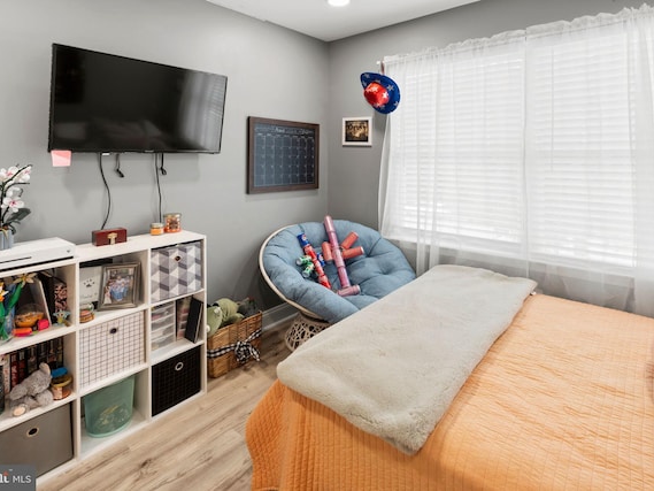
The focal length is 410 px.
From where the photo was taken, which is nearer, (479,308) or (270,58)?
(479,308)

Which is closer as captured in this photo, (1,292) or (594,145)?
(1,292)

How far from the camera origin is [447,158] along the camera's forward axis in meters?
2.98

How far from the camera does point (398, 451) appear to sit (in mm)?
1254

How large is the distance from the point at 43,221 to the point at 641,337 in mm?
3014

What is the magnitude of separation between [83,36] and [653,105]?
3.05m

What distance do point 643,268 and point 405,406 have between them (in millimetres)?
1835

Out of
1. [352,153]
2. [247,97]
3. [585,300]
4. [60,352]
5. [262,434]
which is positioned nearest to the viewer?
[262,434]

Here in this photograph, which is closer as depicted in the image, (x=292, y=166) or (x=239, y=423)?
(x=239, y=423)

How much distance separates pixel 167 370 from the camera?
7.57 feet

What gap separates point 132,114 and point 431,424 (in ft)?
6.90

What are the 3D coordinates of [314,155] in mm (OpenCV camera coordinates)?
(-114, -809, 3652)

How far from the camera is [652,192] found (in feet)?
7.22

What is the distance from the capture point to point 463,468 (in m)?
1.14

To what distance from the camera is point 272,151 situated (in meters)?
3.28

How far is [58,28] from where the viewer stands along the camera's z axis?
80.8 inches

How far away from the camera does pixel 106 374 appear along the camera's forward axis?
6.80 feet

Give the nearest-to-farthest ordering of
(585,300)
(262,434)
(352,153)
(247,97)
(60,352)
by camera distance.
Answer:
1. (262,434)
2. (60,352)
3. (585,300)
4. (247,97)
5. (352,153)

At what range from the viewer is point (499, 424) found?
1.28 metres

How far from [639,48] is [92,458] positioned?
3.52 m

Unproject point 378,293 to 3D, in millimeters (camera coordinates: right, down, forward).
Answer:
(376, 351, 2950)

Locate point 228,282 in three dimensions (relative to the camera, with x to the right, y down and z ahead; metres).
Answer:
(-0.76, 0.28, 3.09)

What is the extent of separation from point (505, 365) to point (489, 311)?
0.45m
